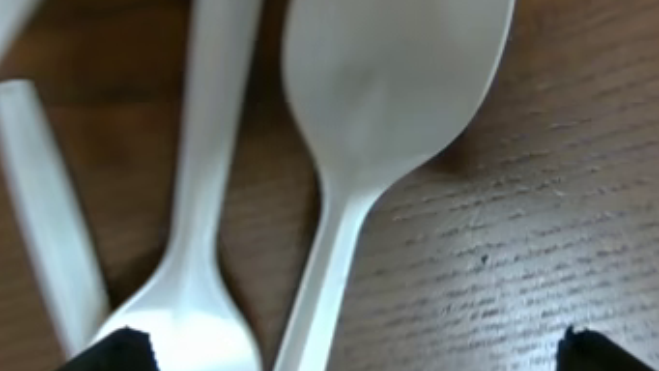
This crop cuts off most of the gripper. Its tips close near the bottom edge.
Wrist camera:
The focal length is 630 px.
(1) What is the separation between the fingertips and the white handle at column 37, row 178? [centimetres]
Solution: The distance from the fingertips to the white handle at column 37, row 178 is 7 centimetres.
